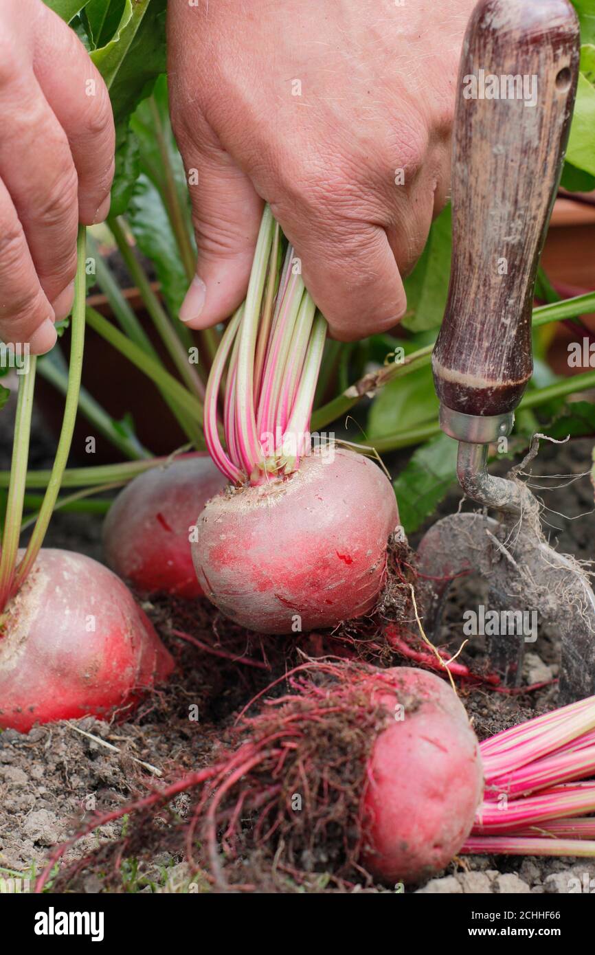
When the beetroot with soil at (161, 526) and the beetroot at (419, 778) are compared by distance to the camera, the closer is the beetroot.
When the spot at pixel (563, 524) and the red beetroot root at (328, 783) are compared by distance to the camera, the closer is the red beetroot root at (328, 783).
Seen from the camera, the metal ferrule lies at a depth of 17.4in.
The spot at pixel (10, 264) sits 16.9in from the camera.
